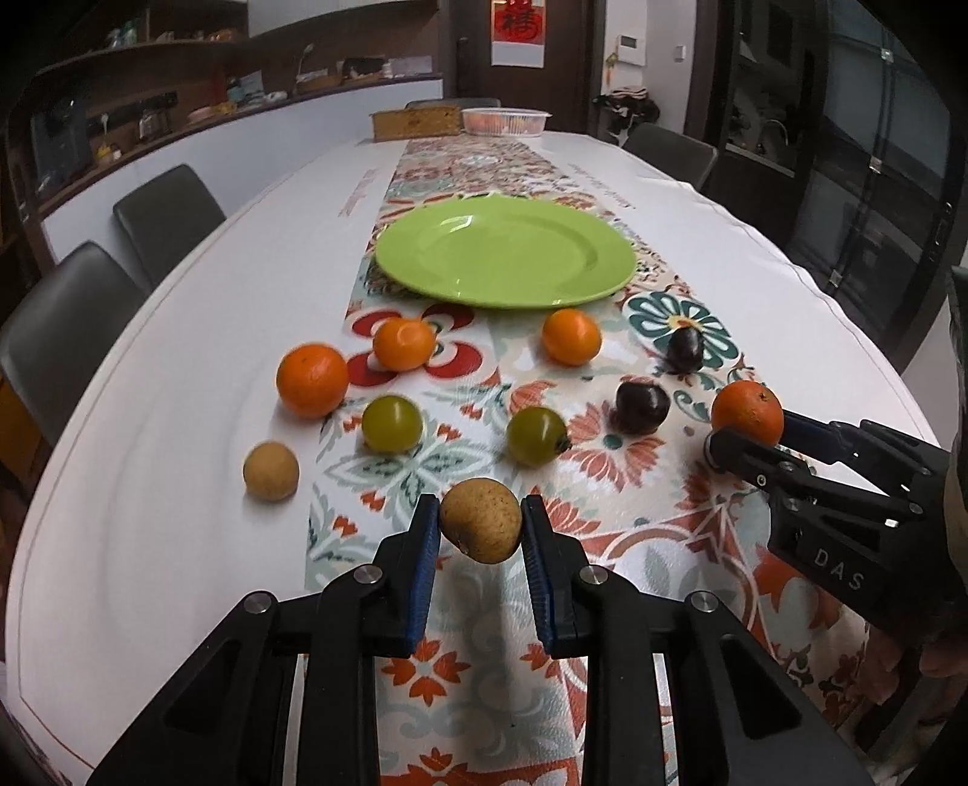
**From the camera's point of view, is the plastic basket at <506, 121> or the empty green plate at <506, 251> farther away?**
the plastic basket

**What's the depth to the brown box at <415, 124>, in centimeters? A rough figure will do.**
82 cm

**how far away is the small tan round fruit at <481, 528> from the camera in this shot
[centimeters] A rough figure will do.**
10 cm

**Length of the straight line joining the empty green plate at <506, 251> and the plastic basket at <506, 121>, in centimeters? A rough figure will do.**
86 cm

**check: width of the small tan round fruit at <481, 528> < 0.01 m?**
no

